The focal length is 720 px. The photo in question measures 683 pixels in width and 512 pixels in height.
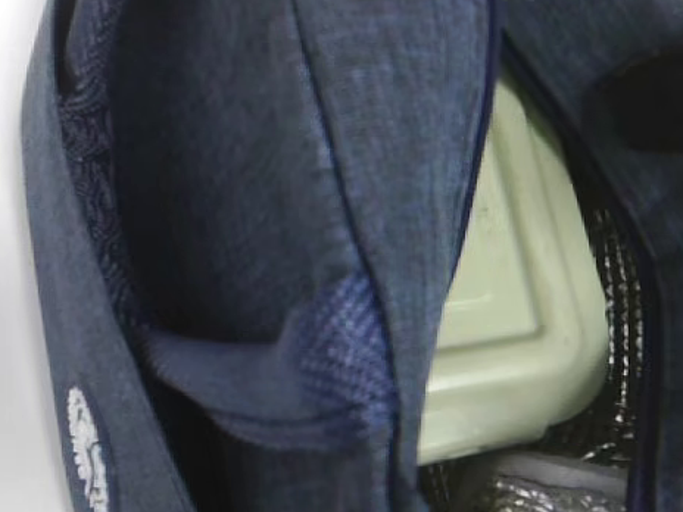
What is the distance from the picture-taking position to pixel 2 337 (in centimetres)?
27.3

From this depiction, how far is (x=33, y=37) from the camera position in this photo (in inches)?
12.34

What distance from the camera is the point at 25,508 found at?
10.16 inches

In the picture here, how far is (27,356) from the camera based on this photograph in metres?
0.273
